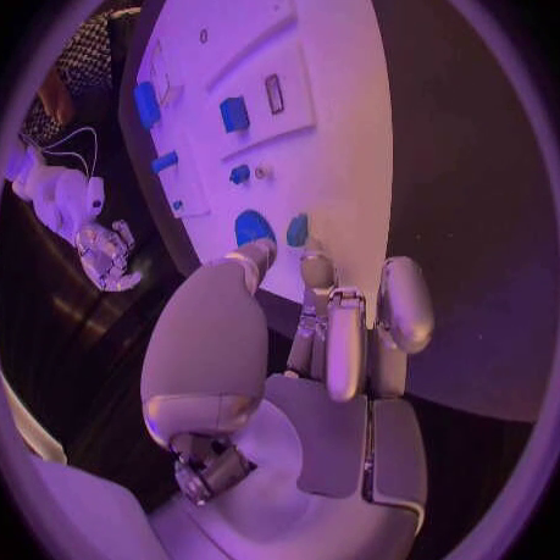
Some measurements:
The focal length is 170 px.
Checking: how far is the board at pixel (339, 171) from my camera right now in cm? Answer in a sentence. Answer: The camera is 11.0 centimetres from the board at pixel (339, 171).
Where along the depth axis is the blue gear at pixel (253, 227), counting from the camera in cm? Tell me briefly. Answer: Depth: 18.5 centimetres.
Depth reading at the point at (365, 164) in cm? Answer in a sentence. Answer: The point at (365, 164) sits about 9.6 centimetres away.
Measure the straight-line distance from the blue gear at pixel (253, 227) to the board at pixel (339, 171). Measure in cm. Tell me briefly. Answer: approx 10.7 centimetres
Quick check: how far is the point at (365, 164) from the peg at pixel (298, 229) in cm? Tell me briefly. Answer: Somewhere around 6.8 centimetres.
